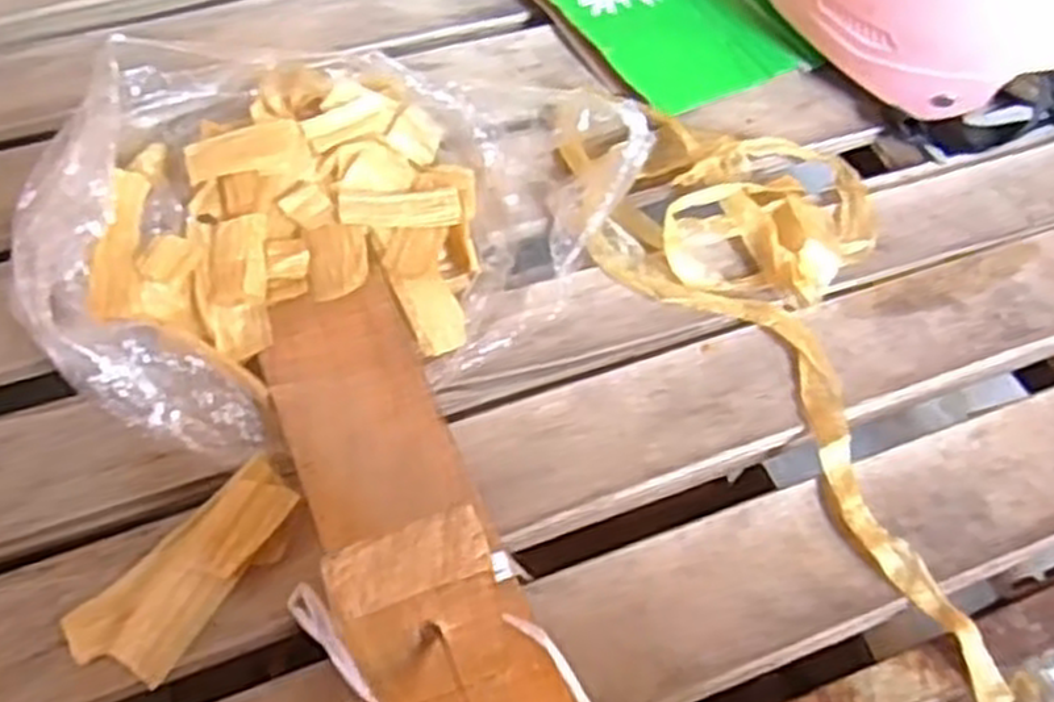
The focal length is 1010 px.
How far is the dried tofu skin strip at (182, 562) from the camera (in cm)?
37.0
